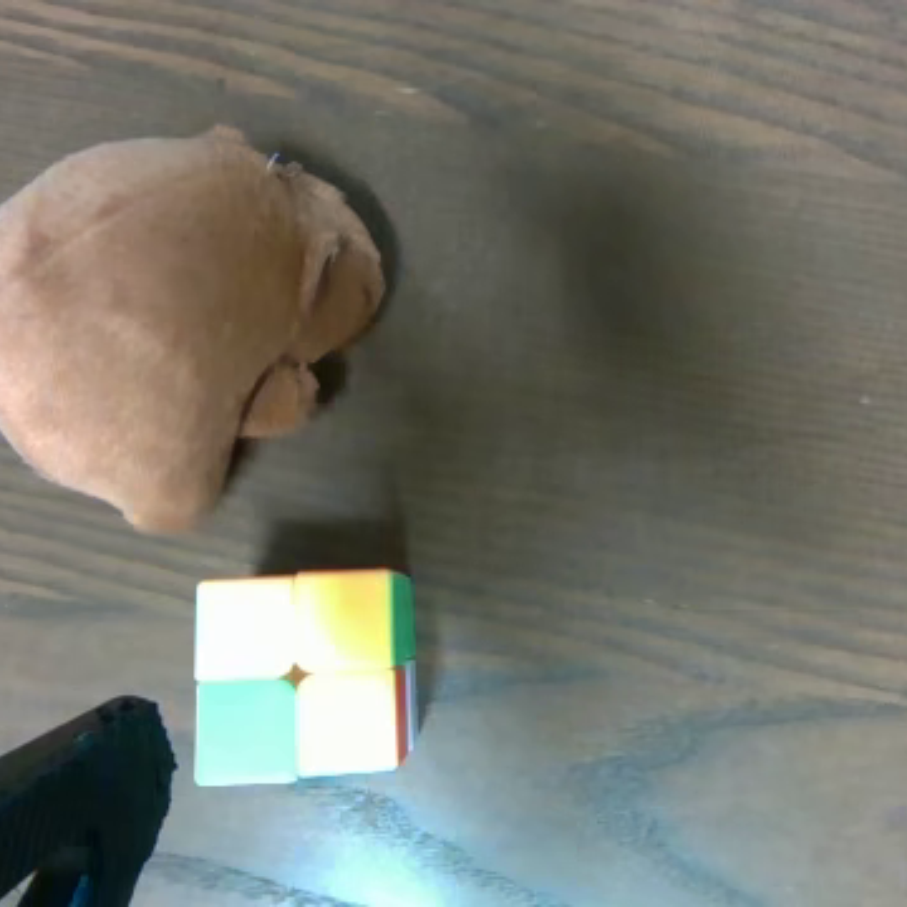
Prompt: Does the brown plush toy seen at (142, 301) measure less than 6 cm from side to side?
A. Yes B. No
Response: B. No

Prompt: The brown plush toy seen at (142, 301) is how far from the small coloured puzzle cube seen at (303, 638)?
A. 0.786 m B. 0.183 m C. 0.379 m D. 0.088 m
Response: D. 0.088 m

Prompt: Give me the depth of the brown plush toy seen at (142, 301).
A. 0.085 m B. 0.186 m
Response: B. 0.186 m

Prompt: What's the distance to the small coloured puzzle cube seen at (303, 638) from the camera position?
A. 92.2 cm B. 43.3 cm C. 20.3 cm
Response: C. 20.3 cm

